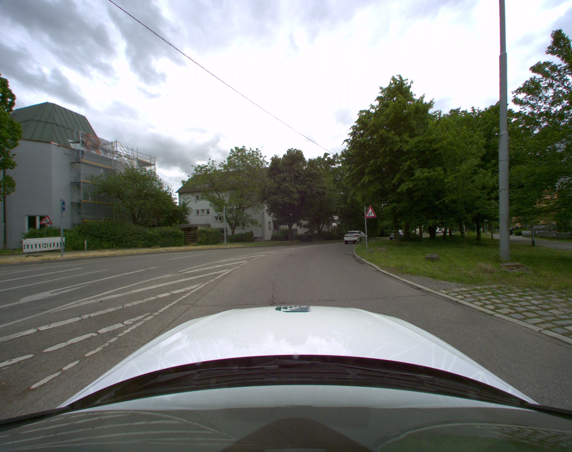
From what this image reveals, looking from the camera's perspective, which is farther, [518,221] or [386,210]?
[386,210]

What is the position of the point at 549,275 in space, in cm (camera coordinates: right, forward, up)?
(630, 519, -121)

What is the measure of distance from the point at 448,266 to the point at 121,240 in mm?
24340

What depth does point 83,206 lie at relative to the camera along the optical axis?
22.0 metres

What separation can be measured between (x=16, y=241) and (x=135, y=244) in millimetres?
9537

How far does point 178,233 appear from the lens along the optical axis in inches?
924

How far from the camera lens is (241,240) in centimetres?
3355

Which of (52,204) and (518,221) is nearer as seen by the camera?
(518,221)

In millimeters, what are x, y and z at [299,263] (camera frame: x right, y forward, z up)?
(400, 9196, -1652)

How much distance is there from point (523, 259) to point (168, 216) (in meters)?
32.8

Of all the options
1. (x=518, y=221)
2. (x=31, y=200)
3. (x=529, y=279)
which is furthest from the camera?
(x=31, y=200)

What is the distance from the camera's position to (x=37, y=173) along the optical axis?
1975cm

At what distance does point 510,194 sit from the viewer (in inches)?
344

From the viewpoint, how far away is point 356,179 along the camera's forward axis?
15.6 meters

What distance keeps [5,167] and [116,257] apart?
12.9 meters

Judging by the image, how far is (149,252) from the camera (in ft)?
47.6

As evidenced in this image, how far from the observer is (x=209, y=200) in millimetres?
35886

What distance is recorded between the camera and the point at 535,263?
6618 millimetres

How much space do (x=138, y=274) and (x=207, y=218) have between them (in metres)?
35.2

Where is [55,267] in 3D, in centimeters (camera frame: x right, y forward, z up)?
(-934, 855, -168)

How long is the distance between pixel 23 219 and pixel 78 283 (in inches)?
894

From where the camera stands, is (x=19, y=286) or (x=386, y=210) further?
(x=386, y=210)

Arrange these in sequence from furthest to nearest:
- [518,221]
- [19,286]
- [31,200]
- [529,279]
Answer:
[31,200], [518,221], [19,286], [529,279]
